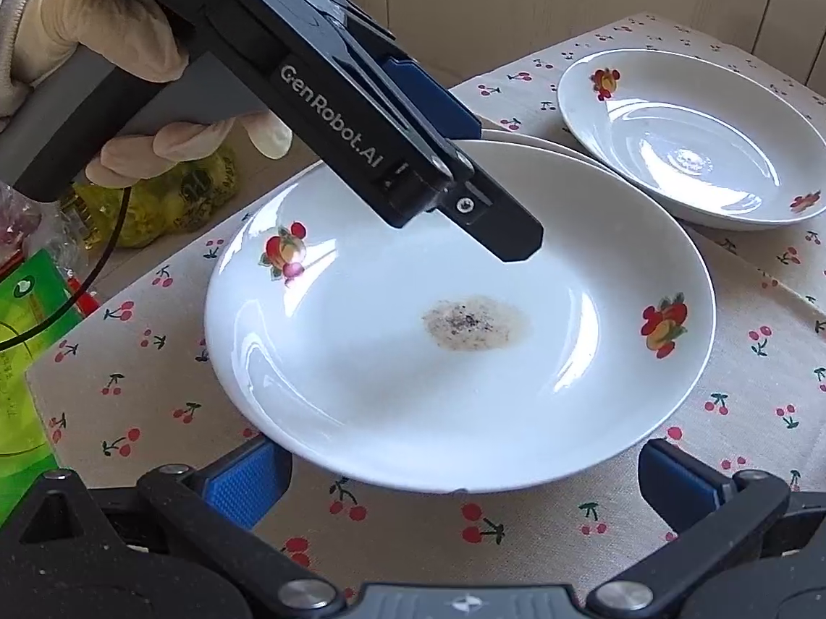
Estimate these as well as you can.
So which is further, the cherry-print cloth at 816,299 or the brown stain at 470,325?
The cherry-print cloth.
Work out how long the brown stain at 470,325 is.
About 1.2 inches.
